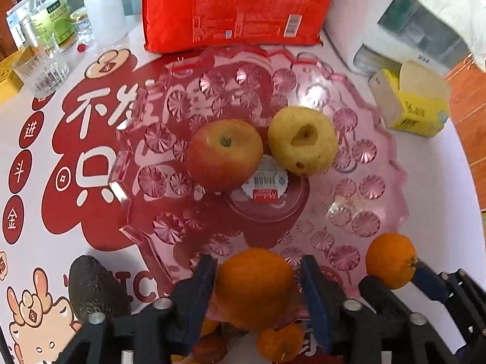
At the same range, which of the red apple at [225, 150] or the orange at [390, 257] would return fewer points to a depth camera?
the orange
Splitting the image with a vertical line between the orange at [390, 257] and the avocado at [95, 291], is the orange at [390, 257] in the right or left part?
right
Relative to the avocado at [95, 291], is steering to the left a move away from or toward it?
toward
Suppose an object were set at the exact midpoint of the red apple at [225, 150] and the orange at [390, 257]. Would it show up right of the red apple at [225, 150] in the image?
yes
Rejecting the object shown lower in the frame, which of the red apple at [225, 150] or the orange at [390, 257] would be chosen?
the red apple
